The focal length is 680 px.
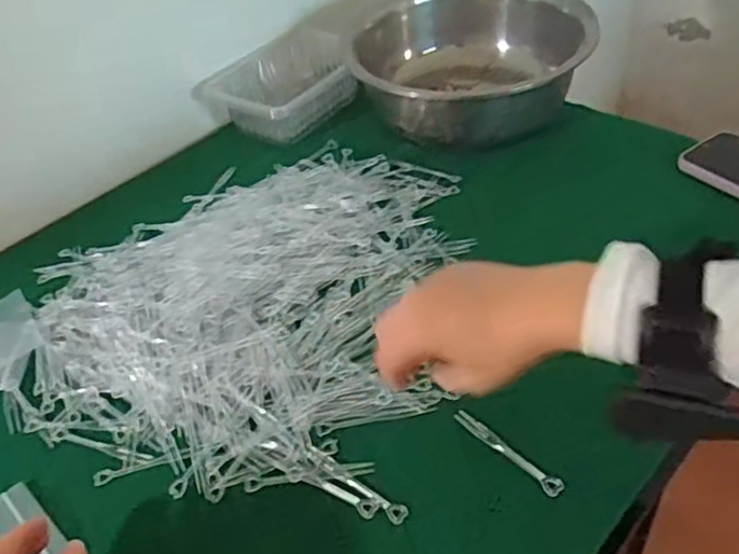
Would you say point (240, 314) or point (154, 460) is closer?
point (154, 460)

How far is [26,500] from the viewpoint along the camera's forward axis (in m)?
0.462

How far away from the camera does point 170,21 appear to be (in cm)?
94.6

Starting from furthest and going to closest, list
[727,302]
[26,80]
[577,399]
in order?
[26,80] → [577,399] → [727,302]

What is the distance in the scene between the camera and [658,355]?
1.152ft

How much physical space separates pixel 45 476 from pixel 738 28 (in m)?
1.427

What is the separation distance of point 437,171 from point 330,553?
0.400 meters

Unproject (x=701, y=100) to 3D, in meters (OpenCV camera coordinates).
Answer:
(0.733, -0.389, 1.501)

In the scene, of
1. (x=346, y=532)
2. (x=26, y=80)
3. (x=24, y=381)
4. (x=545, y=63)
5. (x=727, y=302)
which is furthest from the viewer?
(x=26, y=80)

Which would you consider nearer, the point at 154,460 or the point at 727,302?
the point at 727,302

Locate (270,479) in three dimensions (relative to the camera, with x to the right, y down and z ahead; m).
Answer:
(-0.067, 0.136, 0.456)

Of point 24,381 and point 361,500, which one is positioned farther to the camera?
point 24,381

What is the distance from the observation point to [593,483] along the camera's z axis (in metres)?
0.426

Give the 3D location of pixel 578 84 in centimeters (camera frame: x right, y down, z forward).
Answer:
(51.2, -47.1, 166.5)

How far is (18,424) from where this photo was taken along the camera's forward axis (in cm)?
51.3

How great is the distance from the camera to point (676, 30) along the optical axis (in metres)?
1.449

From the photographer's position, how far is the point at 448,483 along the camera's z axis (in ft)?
1.438

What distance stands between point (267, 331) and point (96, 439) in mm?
147

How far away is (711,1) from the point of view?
1.356m

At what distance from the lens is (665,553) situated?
1071 mm

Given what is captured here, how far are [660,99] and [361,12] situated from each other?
3.470 feet

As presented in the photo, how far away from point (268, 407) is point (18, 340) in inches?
9.38

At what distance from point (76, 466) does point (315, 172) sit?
35.9 centimetres
